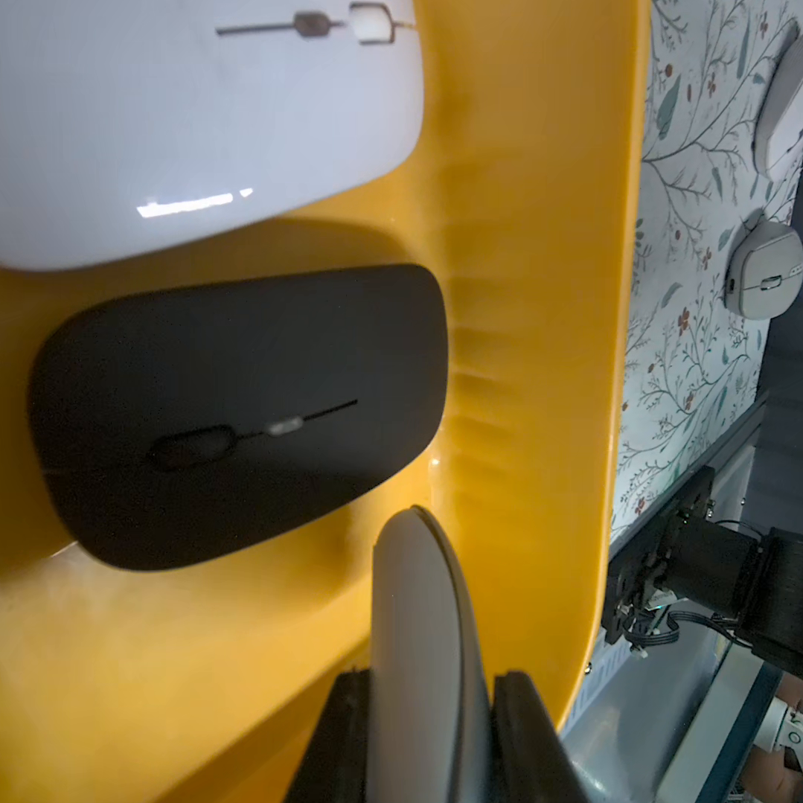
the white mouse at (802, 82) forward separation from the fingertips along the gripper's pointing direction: 0.34 m
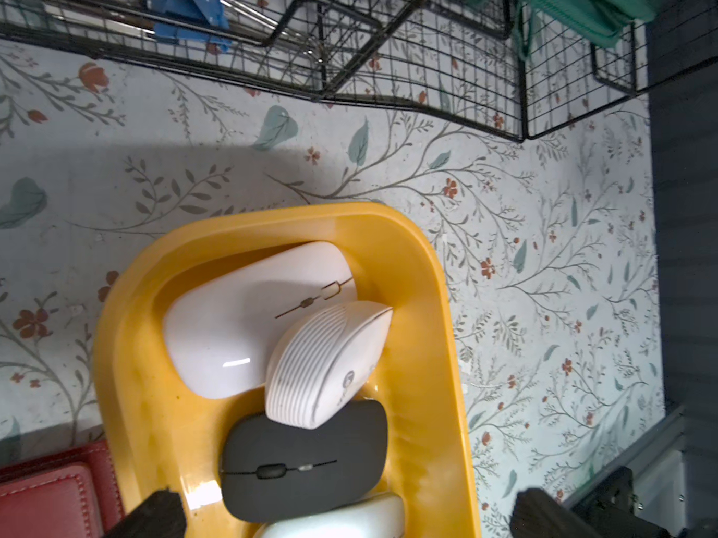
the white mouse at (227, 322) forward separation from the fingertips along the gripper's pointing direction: 0.09 m
